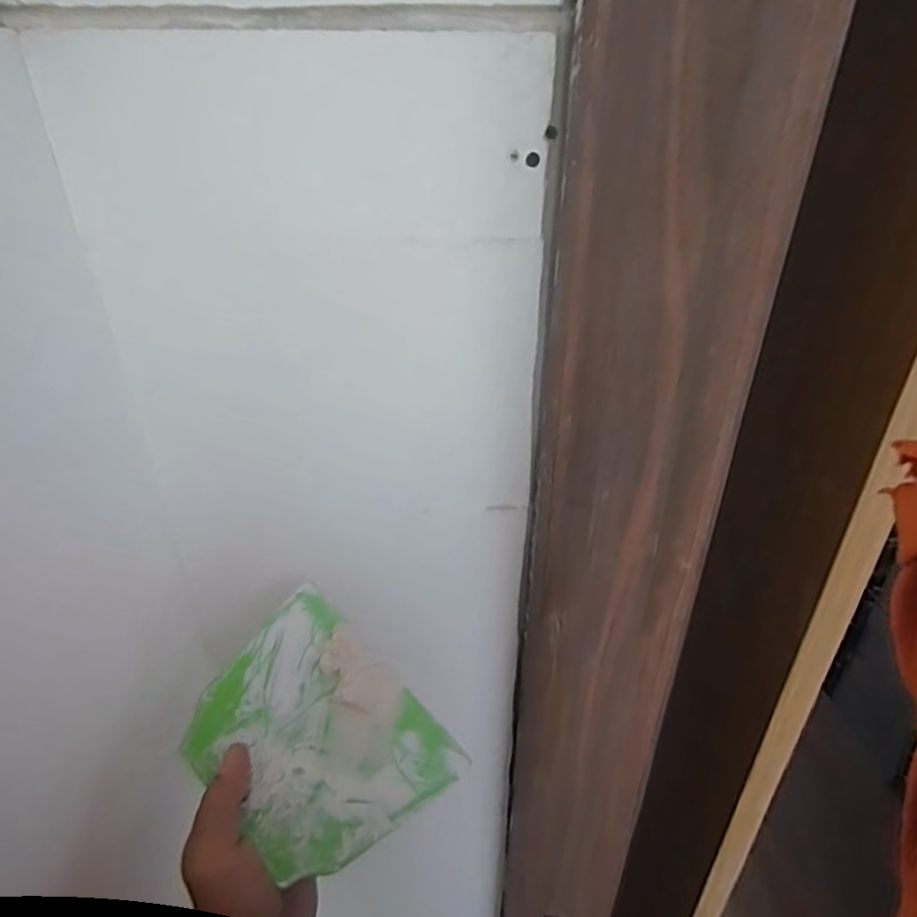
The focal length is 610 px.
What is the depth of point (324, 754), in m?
0.384
